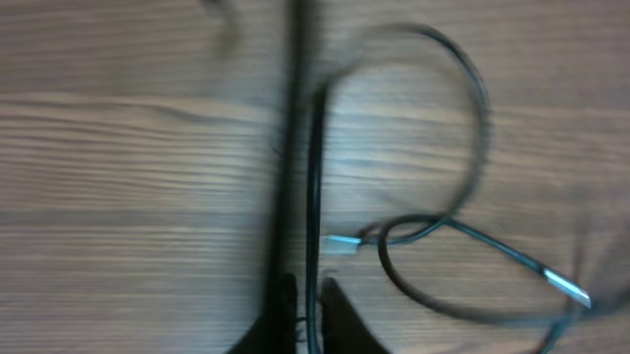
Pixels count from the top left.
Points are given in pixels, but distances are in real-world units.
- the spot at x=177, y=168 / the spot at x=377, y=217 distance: 13 cm.
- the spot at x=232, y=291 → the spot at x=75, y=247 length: 10 cm.
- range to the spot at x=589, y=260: 22 cm.
